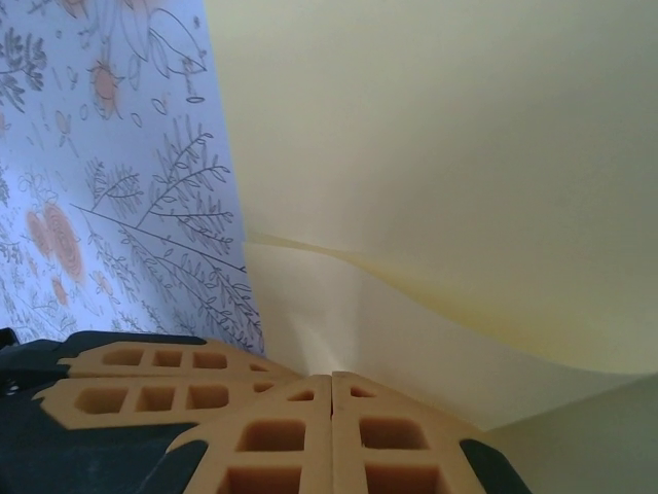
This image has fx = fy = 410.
Input: Compared with the surface at (0, 210), is the surface at (624, 204) closer to the camera?
Output: Yep.
Input: Compared with the surface at (446, 113), is the surface at (254, 362) closer to the camera?
Output: Nope.
Input: Quick one: depth of the surface at (413, 240)? Give it in cm.
Output: Roughly 8.0cm.
